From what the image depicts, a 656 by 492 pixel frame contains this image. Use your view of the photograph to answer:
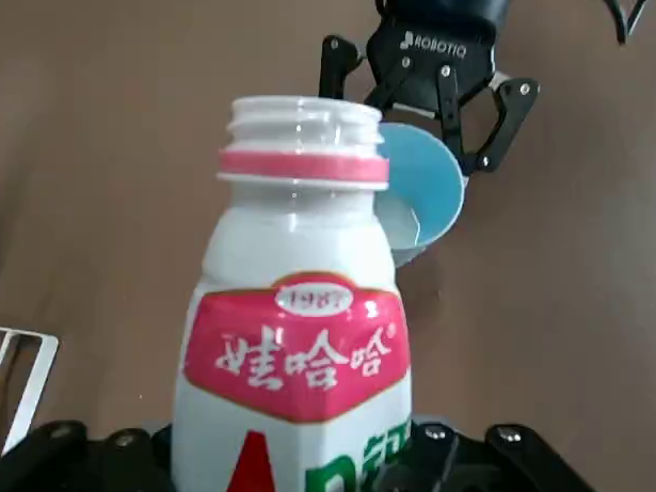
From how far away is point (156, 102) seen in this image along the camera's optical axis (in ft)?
1.127

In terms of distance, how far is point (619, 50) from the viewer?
363 millimetres

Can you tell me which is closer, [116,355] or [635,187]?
[116,355]

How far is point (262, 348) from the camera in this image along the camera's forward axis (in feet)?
0.245

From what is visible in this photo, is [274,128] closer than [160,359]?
Yes

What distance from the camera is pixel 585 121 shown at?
339 mm

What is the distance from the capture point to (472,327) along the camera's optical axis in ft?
0.932

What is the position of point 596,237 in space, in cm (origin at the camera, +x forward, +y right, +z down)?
(30.6, 20.1, -0.6)

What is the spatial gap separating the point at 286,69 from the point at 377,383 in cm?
32.8

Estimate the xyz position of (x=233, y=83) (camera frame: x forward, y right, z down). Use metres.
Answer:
(0.349, -0.080, -0.136)

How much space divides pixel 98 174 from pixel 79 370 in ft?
0.484

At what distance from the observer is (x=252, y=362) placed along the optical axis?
75 millimetres

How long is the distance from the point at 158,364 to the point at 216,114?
198 millimetres

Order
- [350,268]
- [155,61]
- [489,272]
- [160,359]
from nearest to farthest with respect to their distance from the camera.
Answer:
1. [350,268]
2. [160,359]
3. [489,272]
4. [155,61]

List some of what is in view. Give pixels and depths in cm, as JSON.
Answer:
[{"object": "bottle", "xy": [298, 346], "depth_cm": 7.4}]

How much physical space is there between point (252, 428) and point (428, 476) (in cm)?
3.8

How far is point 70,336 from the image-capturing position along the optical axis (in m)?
0.281

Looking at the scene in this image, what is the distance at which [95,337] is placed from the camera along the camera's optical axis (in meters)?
0.281
